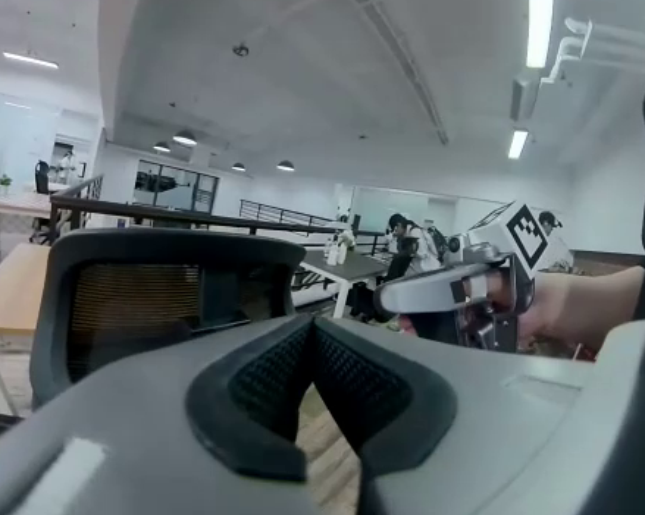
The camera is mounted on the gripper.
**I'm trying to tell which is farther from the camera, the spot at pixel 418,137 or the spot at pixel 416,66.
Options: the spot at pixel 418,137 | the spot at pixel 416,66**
the spot at pixel 418,137

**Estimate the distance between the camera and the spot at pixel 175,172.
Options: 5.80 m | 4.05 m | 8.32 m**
5.80 m

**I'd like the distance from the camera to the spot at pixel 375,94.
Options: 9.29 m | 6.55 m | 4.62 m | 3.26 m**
3.26 m

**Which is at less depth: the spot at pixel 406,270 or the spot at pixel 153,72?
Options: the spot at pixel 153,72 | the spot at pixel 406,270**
the spot at pixel 406,270

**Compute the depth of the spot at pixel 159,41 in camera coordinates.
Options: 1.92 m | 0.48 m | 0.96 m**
1.92 m

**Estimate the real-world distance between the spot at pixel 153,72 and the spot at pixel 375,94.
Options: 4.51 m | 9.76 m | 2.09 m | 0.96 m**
4.51 m

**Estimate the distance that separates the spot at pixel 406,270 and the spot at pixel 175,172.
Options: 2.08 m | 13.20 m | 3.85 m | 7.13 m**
7.13 m

